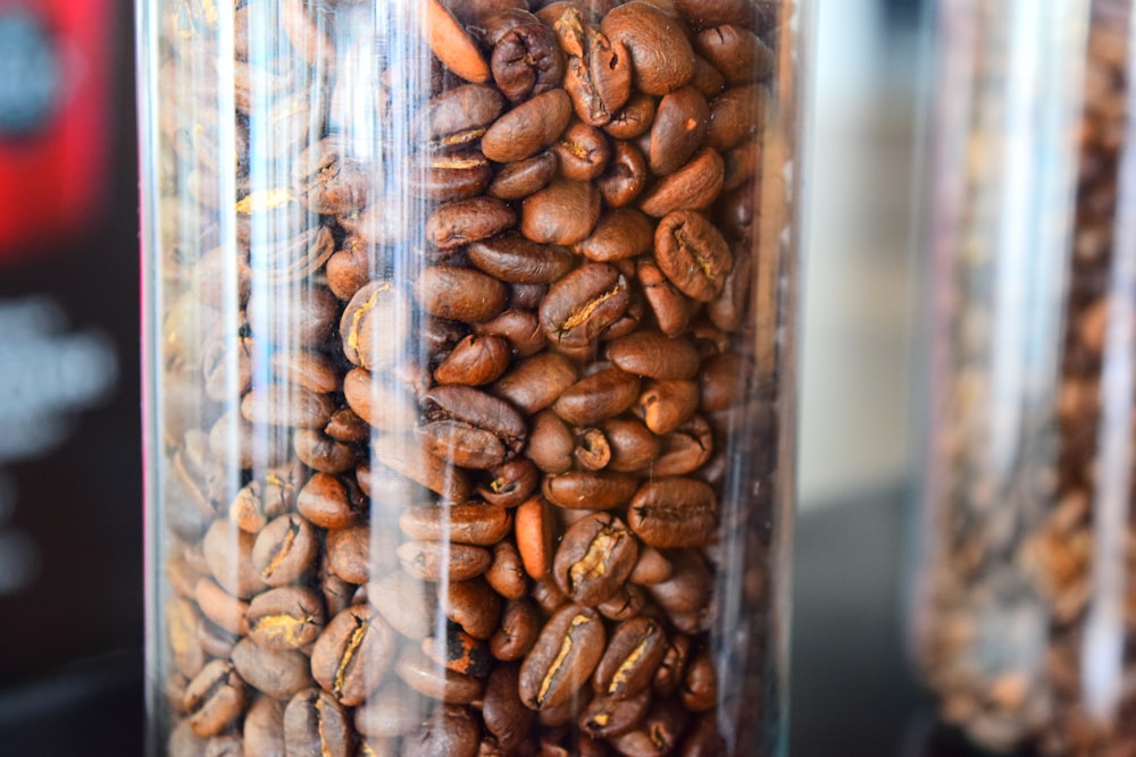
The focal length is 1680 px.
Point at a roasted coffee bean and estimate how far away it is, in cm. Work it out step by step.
Pixel: (561, 657)
Edges: (529, 708), (593, 610)
Size in pixels = √((593 − 529)² + (708 − 610)²) = 117 px
Real size ≈ 1.2 cm
Distance = focal length × real size / size in pixels = 1680 × 1.2 / 117 = 17.2 cm
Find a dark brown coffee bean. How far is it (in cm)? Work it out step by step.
Pixel: (592, 68)
Edges: (570, 6), (610, 119)
Size in pixels = √((610 − 570)² + (119 − 6)²) = 120 px
Real size ≈ 1.1 cm
Distance = focal length × real size / size in pixels = 1680 × 1.1 / 120 = 15.4 cm
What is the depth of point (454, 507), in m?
0.161
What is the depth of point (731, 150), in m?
0.174
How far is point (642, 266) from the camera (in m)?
0.165
